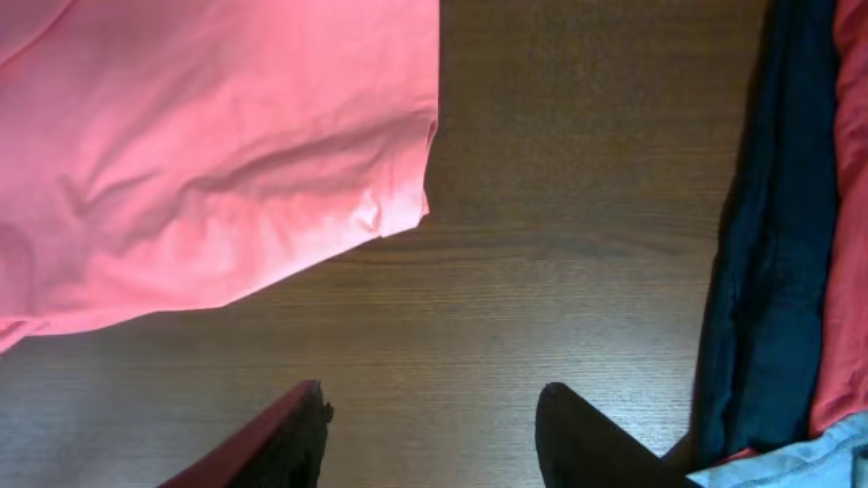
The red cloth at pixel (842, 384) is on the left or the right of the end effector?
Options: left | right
right

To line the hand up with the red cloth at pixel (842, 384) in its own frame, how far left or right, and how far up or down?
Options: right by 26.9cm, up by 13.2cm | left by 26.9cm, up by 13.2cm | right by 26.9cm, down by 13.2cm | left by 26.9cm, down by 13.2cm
right by 26.9cm, down by 13.2cm

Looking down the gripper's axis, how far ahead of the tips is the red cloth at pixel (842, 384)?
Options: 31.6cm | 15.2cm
15.2cm

